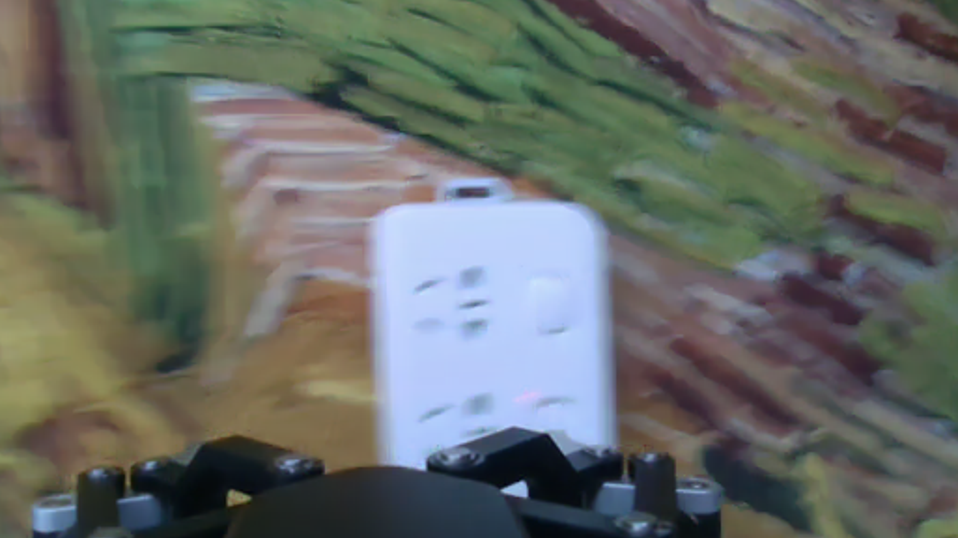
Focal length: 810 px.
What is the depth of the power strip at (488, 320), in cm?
27.2
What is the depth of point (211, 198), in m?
0.286
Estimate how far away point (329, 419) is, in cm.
29.6
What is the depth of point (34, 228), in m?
0.283
